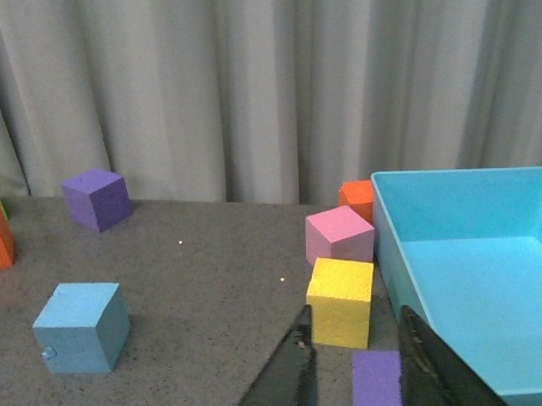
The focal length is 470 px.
Starting from the current fingertip position, how should the arm move in the gripper frame to reach the nicked block at 81,329? Give it in cm. -> 20.0 cm left, 21.7 cm down, 21.9 cm forward
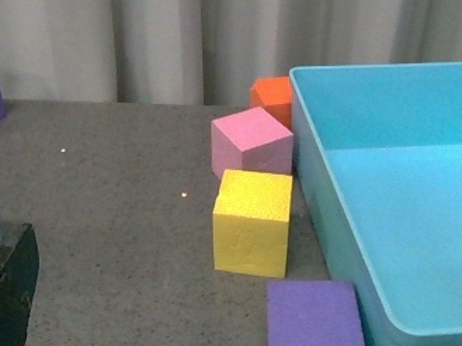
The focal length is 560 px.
Starting from the current fingertip position, how should the arm move in the gripper frame to reach the nicked block at 316,345? Give it in cm. -> 5.5 cm right, 21.6 cm down, 14.3 cm forward
